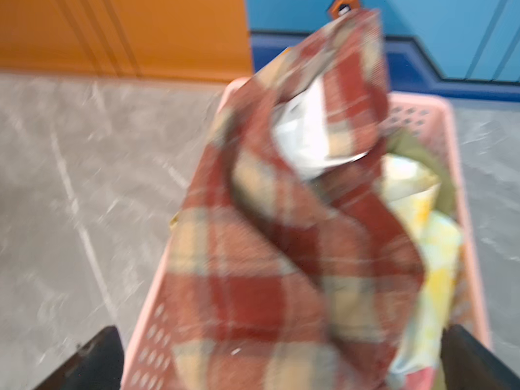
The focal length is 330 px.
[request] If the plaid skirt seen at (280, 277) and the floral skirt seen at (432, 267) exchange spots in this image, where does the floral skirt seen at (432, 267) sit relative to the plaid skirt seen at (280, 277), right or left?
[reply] left
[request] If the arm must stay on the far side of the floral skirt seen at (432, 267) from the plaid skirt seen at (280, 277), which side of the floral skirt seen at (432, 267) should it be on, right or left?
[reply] right
